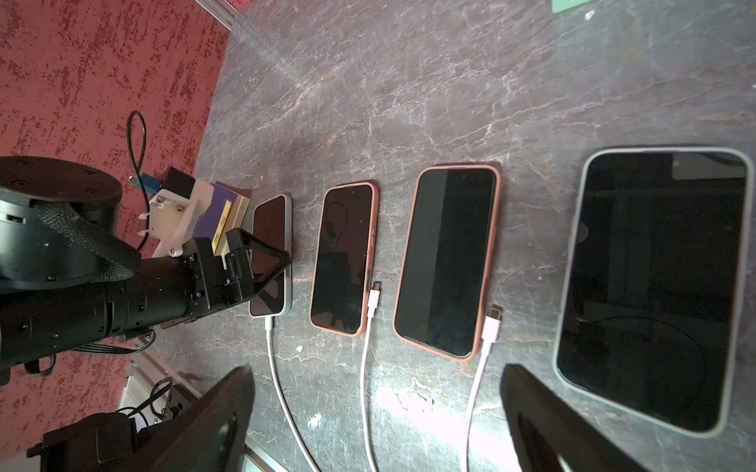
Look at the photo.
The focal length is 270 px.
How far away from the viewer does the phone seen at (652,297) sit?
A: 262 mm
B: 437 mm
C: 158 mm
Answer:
C: 158 mm
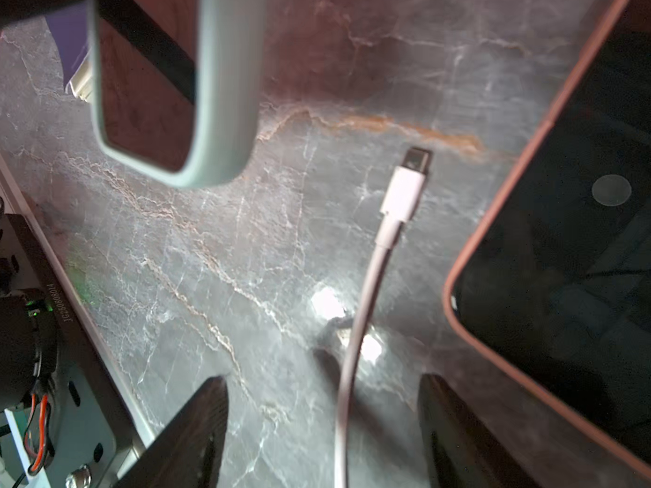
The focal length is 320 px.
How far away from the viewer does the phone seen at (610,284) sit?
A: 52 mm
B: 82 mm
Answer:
B: 82 mm
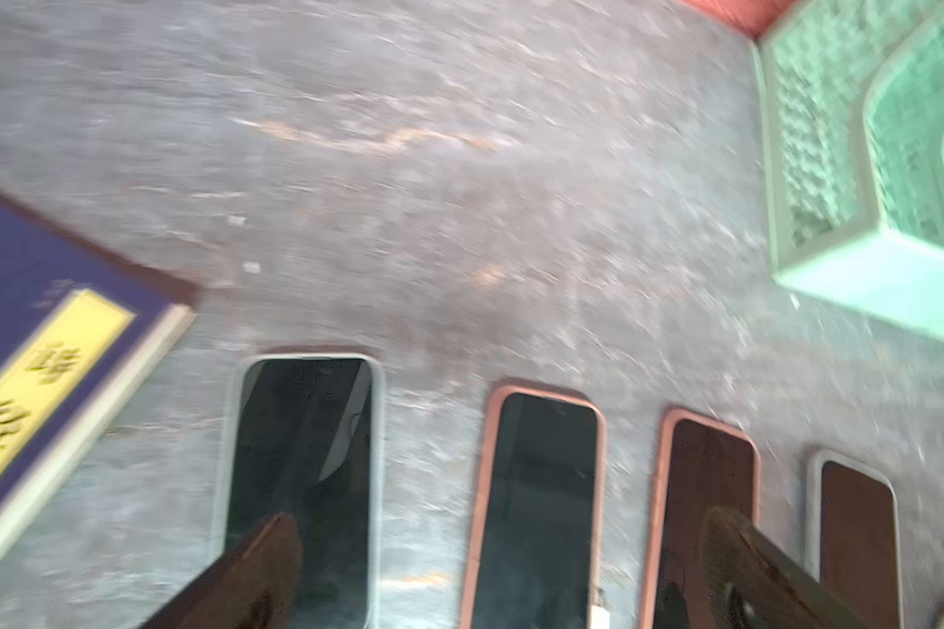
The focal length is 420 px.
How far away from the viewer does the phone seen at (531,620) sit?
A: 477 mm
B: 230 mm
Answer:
B: 230 mm
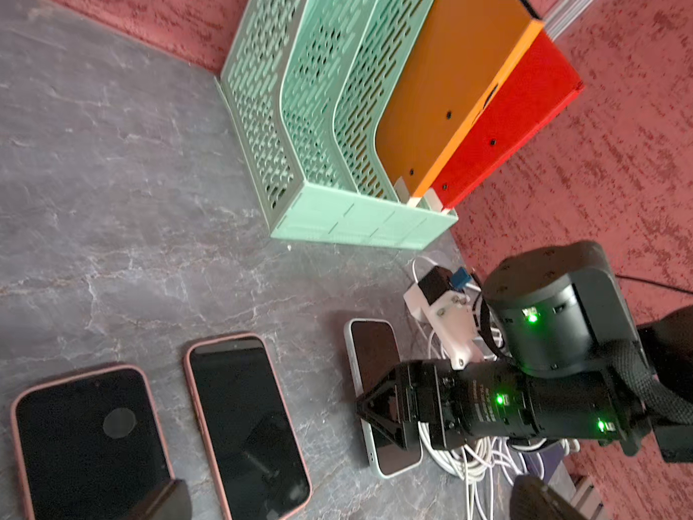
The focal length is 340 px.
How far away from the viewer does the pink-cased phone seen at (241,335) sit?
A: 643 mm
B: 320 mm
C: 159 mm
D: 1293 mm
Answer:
B: 320 mm
